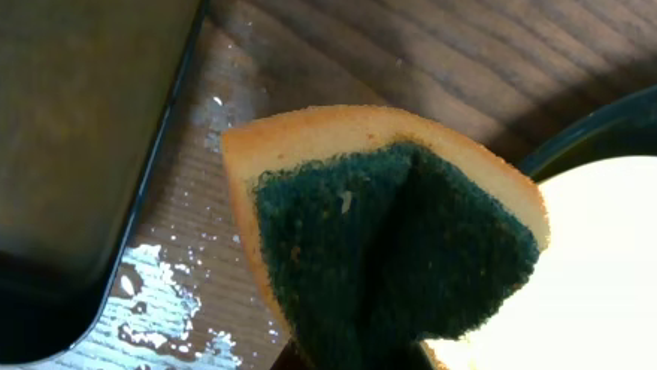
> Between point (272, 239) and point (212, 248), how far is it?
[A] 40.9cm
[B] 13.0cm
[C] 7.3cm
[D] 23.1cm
[B] 13.0cm
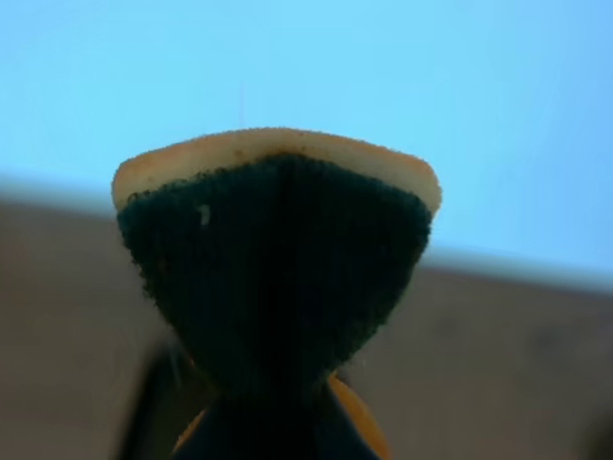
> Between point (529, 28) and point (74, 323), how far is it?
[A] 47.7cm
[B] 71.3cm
[A] 47.7cm
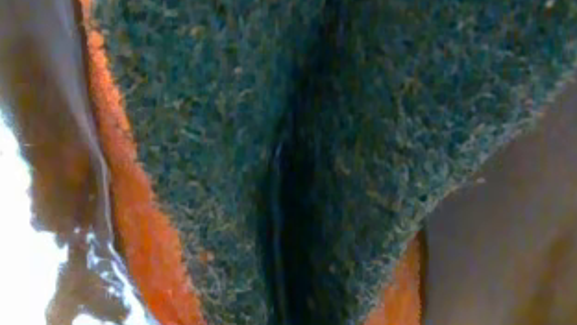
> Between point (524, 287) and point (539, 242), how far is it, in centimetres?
1.0cm
